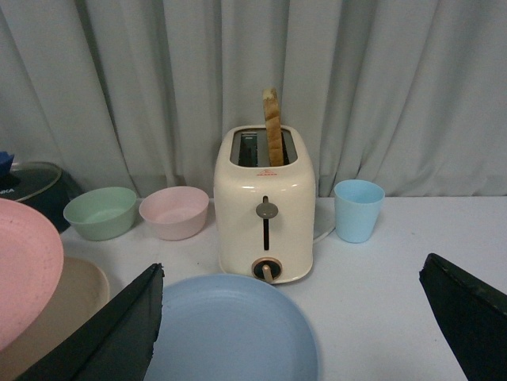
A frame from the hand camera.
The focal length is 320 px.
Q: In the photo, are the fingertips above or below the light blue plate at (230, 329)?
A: above
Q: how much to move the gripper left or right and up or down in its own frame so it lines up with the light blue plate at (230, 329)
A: 1.4 inches left / 10.0 inches down
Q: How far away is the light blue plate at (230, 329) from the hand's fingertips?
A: 12.0 inches
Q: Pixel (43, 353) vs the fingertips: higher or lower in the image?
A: lower
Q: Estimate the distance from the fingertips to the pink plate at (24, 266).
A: 13.6 inches
